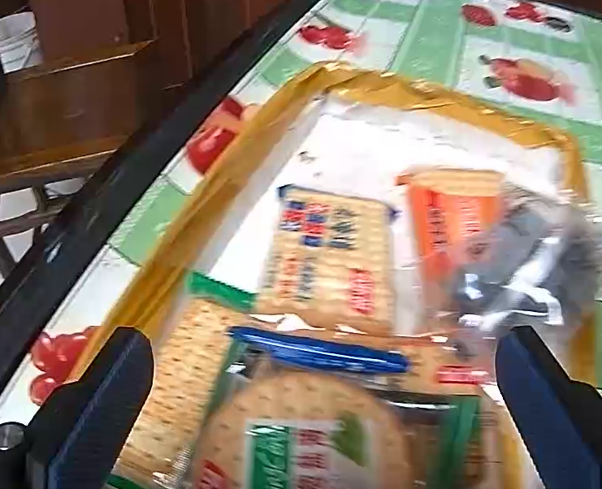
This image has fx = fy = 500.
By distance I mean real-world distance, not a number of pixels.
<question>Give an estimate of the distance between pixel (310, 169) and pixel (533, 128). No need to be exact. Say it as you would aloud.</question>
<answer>Six inches</answer>
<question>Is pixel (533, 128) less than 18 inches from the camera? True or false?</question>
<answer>True</answer>
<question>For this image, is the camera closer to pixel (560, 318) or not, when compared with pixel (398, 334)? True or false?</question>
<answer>True</answer>
